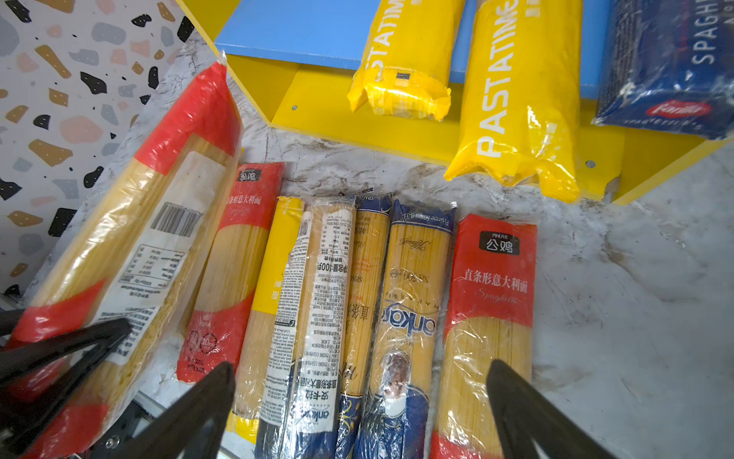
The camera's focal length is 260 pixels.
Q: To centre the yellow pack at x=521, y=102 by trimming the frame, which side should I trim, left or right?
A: left
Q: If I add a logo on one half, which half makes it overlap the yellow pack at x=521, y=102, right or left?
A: right
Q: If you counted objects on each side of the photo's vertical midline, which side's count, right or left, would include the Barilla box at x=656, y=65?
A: right
